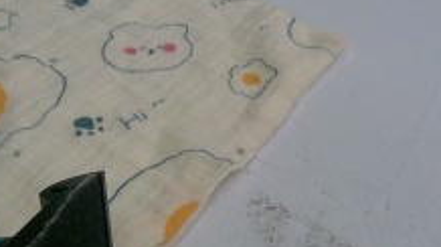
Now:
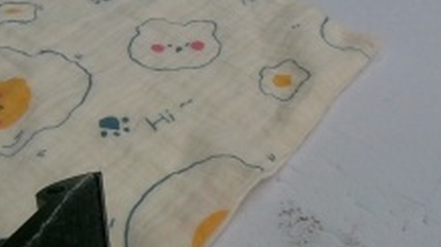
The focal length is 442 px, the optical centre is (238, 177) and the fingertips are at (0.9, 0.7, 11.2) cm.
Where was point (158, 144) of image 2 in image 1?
[132, 142]
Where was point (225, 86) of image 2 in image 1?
[196, 85]
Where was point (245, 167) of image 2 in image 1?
[215, 160]
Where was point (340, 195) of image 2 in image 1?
[307, 185]
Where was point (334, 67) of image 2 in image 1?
[301, 65]
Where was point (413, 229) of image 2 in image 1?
[376, 214]
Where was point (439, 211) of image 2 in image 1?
[401, 197]
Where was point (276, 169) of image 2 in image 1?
[245, 161]
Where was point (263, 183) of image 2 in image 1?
[233, 175]
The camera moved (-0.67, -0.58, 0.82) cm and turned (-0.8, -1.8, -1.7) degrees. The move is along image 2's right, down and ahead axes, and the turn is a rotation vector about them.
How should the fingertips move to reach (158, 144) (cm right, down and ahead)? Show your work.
In image 1: (132, 142)
Lens distortion: small
Corrected for the turn = (132, 142) rotated by (0.8, 1.8, 1.7) degrees = (148, 133)
Parallax in y = 133 - 144 = -11 px
Pixels from centre = 133 - 177 = -44 px
Depth = (focal length · move down - pixels from centre · move ahead) / parallax = (442 · (-0.58) - (-44) · 0.82) / (-11) = (-256.36 - (-36.08)) / (-11) = -220.28 / (-11) = 20.0 cm
Right of the camera = (x - centre x) · depth / focal length = (158 - 238) · 20.0 / 442 = -3.6 cm
Down from the camera = (y - centre y) · depth / focal length = (144 - 177) · 20.0 / 442 = -1.5 cm
Offset = (right, down, depth) - fingertips = (-3.6, -1.5, 20.0) - (0.9, 0.7, 11.2) = (-4.5, -2.2, 8.8) cm
If I closed now, would that point be between the fingertips? no
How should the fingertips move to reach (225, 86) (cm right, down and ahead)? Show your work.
In image 1: (196, 85)
Lens distortion: small
Corrected for the turn = (196, 85) rotated by (0.8, 1.8, 1.7) degrees = (213, 78)
Parallax in x = 213 - 225 = -12 px
Pixels from centre = 213 - 238 = -25 px
Depth = (focal length · move right - pixels from centre · move ahead) / parallax = (442 · (-0.67) - (-25) · 0.82) / (-12) = (-296.14 - (-20.5)) / (-12) = -275.64 / (-12) = 23.0 cm
Right of the camera = (x - centre x) · depth / focal length = (225 - 238) · 23.0 / 442 = -0.7 cm
Down from the camera = (y - centre y) · depth / focal length = (86 - 177) · 23.0 / 442 = -4.7 cm
Offset = (right, down, depth) - fingertips = (-0.7, -4.7, 23.0) - (0.9, 0.7, 11.2) = (-1.6, -5.4, 11.8) cm
If I closed now, would that point be between the fingertips? no
